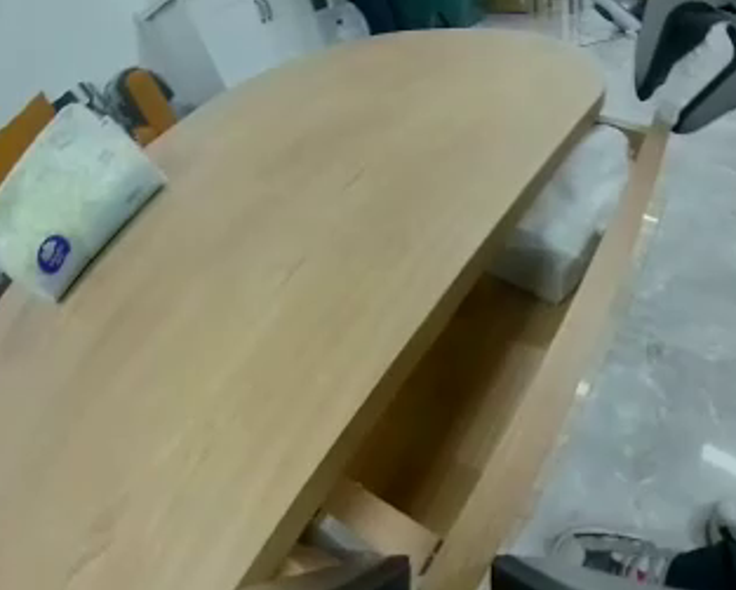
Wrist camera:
> At what distance from the camera does the spot at (643, 71) appear? (Unit: centimeters) A rough figure will do.
21
> I want to know how far the spot at (229, 494) is from the camera. (Unit: centimeters) A rough figure will do.
10
> quick q: the spot at (302, 255) under 7 cm from the cam? (Y/N)
N
> the depth at the spot at (201, 504)? (Unit: centimeters) A rough figure will do.
10
> From the camera, how far is the spot at (457, 156)? (Unit: centimeters) A rough figure will do.
18
> In this picture, how far from the camera is the spot at (278, 179)? (Unit: centimeters) A rough figure will do.
22
> The spot at (297, 168) is how far from the camera? (Unit: centimeters) A rough figure will do.
23
> What's the straight distance from the spot at (229, 494) over to the spot at (457, 156)? (Unit: centimeters) A rough figure will do.
18
